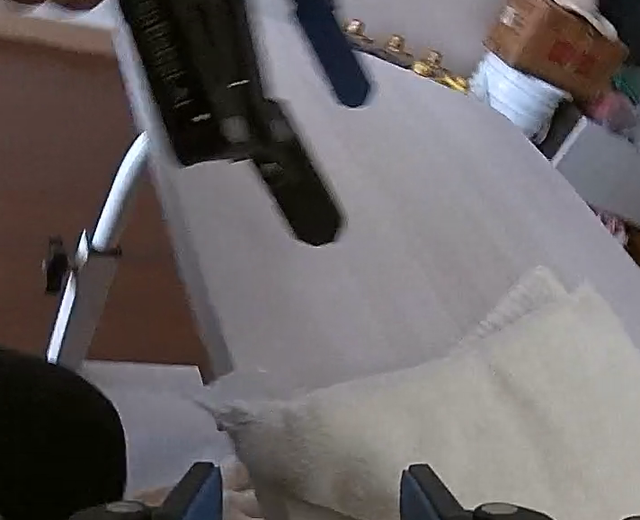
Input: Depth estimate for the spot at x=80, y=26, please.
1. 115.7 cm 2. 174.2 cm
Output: 2
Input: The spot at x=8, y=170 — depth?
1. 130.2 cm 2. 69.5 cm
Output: 1
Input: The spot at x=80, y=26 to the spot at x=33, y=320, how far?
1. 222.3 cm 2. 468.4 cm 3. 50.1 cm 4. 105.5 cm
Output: 4
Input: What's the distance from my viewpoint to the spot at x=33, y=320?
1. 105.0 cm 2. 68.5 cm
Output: 1
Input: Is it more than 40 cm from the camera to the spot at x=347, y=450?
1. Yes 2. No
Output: 2
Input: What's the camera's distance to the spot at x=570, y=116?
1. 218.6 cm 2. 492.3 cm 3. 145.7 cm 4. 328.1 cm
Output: 1
